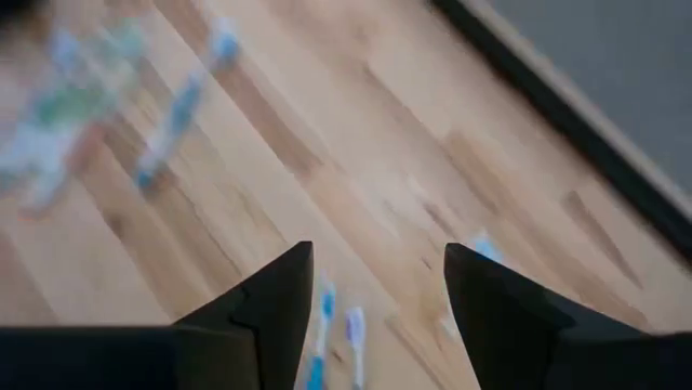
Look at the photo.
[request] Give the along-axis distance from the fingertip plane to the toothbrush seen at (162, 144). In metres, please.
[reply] 0.258 m
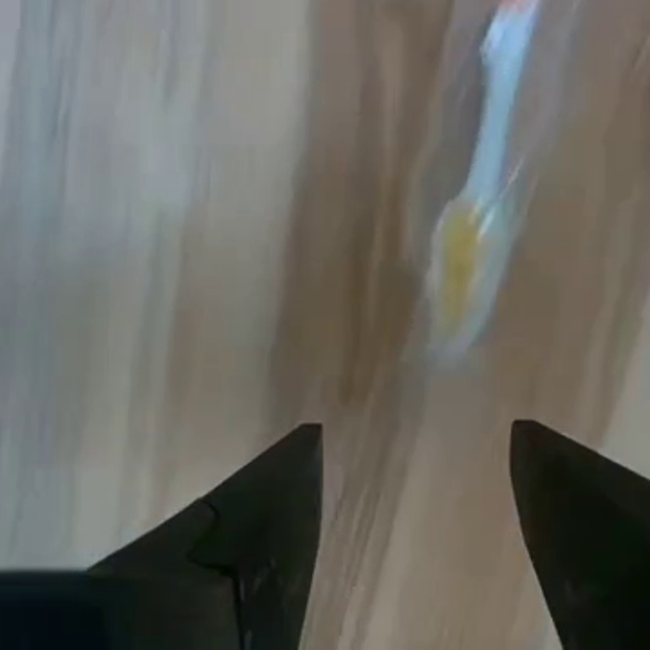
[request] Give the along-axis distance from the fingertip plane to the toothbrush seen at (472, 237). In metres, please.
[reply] 0.022 m
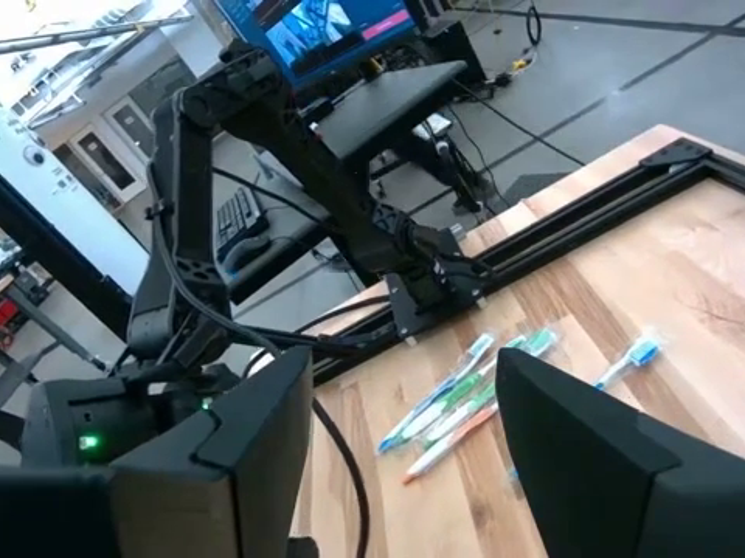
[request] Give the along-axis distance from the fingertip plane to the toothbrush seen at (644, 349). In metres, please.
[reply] 0.320 m
